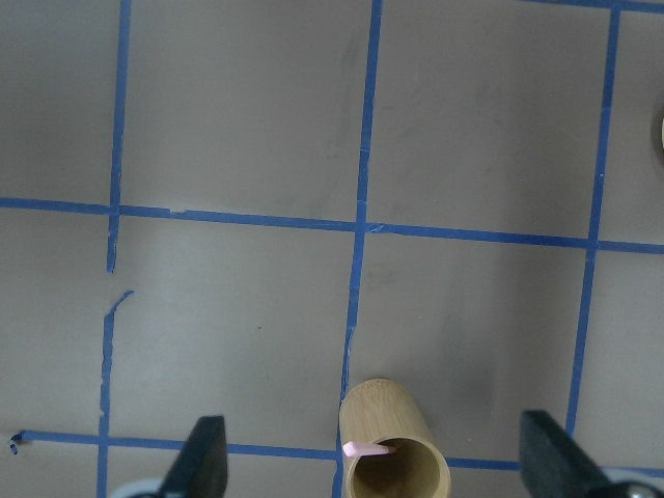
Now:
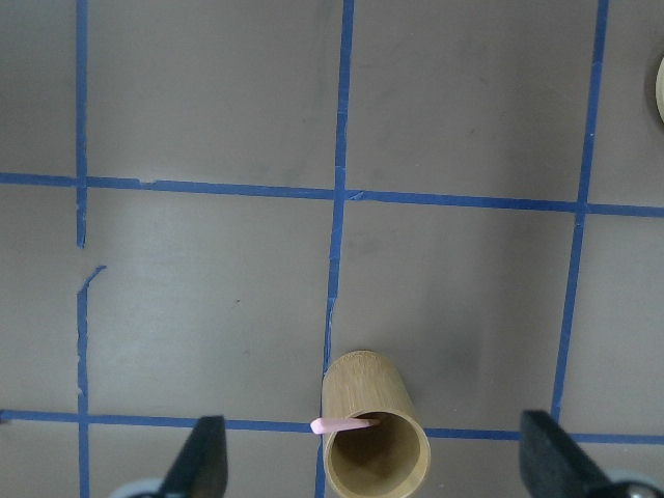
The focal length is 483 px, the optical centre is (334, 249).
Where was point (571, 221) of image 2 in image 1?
[582, 257]
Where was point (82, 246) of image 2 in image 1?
[111, 271]
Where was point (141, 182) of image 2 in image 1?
[172, 211]
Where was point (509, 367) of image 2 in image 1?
[523, 398]
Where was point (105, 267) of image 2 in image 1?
[132, 292]
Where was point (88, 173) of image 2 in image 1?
[121, 202]
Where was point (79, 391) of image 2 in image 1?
[101, 413]
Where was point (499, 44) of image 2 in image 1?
[513, 89]
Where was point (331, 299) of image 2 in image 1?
[350, 327]
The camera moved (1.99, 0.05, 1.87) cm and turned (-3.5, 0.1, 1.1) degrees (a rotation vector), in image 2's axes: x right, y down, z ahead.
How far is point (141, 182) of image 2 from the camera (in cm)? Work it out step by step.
Same point in image 1: (172, 211)
Lens distortion: small
With the camera's turn undone = (172, 211) rotated by (3.5, -0.1, -1.1) degrees = (169, 184)
Parallax in x = 169 − 141 = 28 px
Pixels from centre = 169 − 334 = -165 px
Depth = (focal length × move right − pixels from centre × move ahead) / parallax = (483 × 1.99 − (-165) × 1.87) / 28 = (961.17 − (-308.55)) / 28 = 1269.72 / 28 = 45.3 cm
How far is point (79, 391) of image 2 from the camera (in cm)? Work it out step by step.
Same point in image 1: (101, 413)
Lens distortion: small
With the camera's turn undone = (101, 413) rotated by (3.5, -0.1, -1.1) degrees = (107, 385)
Parallax in x = 107 − 79 = 28 px
Pixels from centre = 107 − 334 = -227 px
Depth = (focal length × move right − pixels from centre × move ahead) / parallax = (483 × 1.99 − (-227) × 1.87) / 28 = (961.17 − (-424.49)) / 28 = 1385.66 / 28 = 49.5 cm
